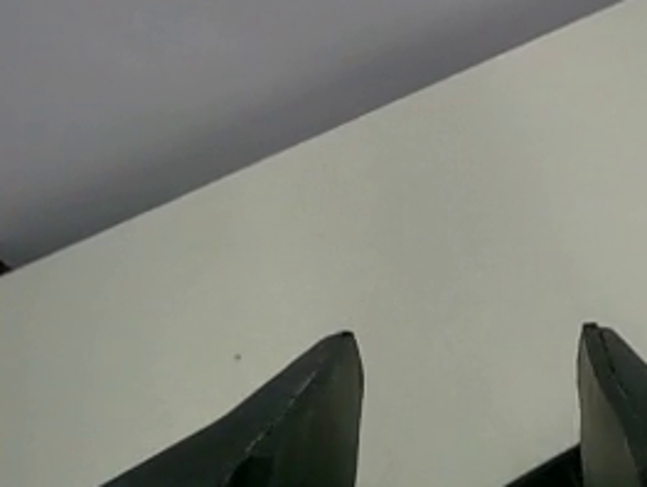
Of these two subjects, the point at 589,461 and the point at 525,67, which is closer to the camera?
the point at 589,461

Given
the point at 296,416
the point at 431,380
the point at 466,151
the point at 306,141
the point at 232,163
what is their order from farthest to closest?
the point at 232,163 → the point at 306,141 → the point at 466,151 → the point at 431,380 → the point at 296,416

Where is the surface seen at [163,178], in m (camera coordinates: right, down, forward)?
(-0.076, -0.032, 0.495)

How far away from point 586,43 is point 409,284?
0.442 feet

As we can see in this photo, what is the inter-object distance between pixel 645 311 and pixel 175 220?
0.229 m

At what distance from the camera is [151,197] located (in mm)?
503

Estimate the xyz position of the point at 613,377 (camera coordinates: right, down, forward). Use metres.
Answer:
(0.036, 0.017, 0.116)

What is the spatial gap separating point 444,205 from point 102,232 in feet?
0.581

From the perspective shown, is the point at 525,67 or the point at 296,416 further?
the point at 525,67

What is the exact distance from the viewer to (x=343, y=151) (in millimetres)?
436

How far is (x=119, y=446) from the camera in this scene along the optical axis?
1.269ft

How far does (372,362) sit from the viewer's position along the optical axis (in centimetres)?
35.3

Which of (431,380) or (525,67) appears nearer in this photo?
(431,380)

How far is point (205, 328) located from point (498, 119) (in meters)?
0.147

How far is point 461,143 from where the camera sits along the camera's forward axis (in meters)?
0.403

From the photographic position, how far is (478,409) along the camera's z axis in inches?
12.56

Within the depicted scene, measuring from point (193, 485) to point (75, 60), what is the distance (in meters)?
0.377

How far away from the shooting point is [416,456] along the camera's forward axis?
320 millimetres

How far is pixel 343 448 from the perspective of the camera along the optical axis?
0.424 feet

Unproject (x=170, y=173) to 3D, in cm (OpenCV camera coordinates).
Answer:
(-7.2, -3.4, 49.3)

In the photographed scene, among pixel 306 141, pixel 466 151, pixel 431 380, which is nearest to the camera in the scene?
pixel 431 380

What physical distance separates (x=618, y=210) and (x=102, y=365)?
0.219 m

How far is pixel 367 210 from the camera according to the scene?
40.4 centimetres
